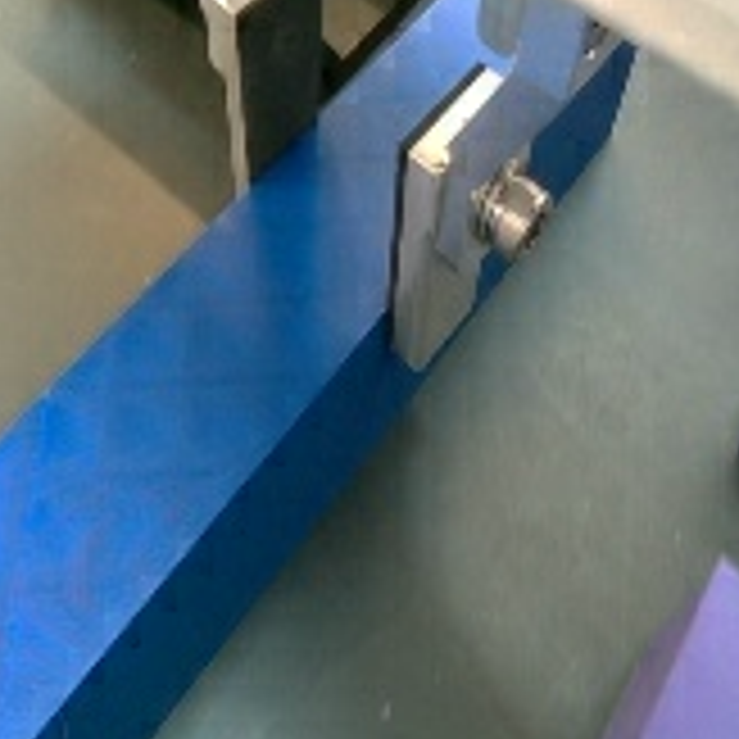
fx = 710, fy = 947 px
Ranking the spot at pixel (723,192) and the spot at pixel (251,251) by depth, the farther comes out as the spot at pixel (723,192).
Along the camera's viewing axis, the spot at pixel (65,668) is ten centimetres out.
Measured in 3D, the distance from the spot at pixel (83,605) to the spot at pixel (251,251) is six centimetres.
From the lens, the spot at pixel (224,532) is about twelve centimetres away.
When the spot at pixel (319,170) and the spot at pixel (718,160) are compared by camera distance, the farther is the spot at pixel (718,160).
